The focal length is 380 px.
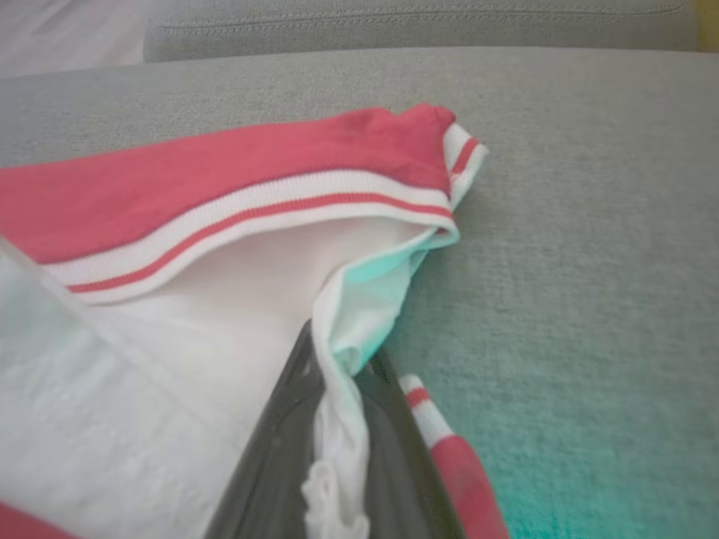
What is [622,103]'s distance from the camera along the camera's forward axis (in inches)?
6.56

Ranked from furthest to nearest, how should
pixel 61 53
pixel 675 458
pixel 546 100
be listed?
pixel 61 53, pixel 546 100, pixel 675 458

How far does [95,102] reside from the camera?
0.647 ft

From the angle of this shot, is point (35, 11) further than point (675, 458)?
Yes

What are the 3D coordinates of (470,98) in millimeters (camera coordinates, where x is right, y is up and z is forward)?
(48, 75, 174)

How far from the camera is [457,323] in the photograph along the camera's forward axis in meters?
0.10

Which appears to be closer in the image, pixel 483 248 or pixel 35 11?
pixel 483 248

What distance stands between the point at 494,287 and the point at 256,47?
36.1 cm

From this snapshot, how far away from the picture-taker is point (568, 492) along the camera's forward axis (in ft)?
0.26

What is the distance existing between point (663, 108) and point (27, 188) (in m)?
0.27

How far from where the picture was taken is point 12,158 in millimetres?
165

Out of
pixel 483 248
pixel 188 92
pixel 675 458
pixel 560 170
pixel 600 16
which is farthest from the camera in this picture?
pixel 600 16

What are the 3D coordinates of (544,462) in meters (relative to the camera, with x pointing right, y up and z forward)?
(0.041, -0.043, 0.083)

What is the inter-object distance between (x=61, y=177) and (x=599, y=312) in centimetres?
20.2

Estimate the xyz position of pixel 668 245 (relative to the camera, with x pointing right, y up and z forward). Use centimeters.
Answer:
(9.2, 0.7, 11.7)

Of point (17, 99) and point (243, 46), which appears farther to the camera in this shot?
point (243, 46)

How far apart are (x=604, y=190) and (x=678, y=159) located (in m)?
0.04

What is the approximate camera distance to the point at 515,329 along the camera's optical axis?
10.2 cm

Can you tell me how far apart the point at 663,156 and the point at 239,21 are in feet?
1.21

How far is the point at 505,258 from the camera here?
4.54 inches

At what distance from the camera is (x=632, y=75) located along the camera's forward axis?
0.602 ft

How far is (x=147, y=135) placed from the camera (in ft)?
0.55

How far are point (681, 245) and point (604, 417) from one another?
0.06m
